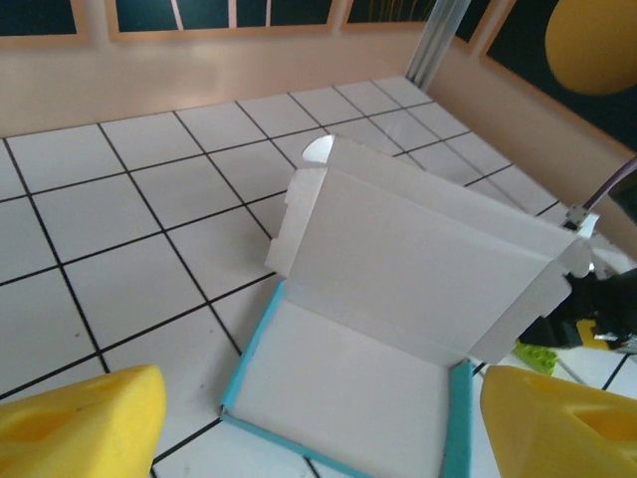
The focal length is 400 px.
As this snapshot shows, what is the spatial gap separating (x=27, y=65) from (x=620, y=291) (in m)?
0.60

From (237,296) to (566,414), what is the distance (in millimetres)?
348

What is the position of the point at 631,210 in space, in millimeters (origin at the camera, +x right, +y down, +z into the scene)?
(237, -23, 293)

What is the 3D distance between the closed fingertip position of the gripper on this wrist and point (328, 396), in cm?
27.6

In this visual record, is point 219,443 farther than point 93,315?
No

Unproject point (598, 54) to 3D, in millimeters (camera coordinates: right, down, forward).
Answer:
(431, -286, 596)

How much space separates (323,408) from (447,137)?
539mm

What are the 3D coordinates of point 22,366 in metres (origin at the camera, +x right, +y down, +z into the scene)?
(-0.230, 0.098, 0.304)

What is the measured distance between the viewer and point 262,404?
33.1 centimetres

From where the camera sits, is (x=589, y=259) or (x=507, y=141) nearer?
(x=589, y=259)

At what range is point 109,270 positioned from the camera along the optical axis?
0.37 meters

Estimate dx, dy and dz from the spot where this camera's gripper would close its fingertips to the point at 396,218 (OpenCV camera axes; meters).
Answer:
(0.063, -0.052, 0.223)

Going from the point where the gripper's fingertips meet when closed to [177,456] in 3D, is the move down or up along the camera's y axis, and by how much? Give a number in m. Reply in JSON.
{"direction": "down", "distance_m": 0.127}

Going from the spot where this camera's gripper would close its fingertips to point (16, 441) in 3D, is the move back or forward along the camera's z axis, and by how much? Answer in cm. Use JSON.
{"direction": "back", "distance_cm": 3.2}

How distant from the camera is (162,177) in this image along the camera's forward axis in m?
0.47

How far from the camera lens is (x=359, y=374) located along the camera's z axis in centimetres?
37.1

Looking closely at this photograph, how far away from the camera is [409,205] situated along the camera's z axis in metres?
0.31

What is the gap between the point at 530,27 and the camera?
2.145 ft

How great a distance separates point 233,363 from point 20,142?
359 mm

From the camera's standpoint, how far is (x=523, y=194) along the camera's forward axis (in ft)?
2.12

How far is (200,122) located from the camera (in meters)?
0.55

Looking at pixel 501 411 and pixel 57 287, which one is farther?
pixel 57 287

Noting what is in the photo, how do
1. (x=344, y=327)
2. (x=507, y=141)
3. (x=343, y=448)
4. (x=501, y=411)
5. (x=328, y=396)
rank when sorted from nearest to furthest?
(x=501, y=411), (x=343, y=448), (x=328, y=396), (x=344, y=327), (x=507, y=141)

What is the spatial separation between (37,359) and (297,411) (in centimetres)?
21.3

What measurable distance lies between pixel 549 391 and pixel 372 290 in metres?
0.29

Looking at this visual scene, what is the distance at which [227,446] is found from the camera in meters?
0.30

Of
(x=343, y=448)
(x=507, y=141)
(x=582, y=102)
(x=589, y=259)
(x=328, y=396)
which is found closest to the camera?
(x=589, y=259)
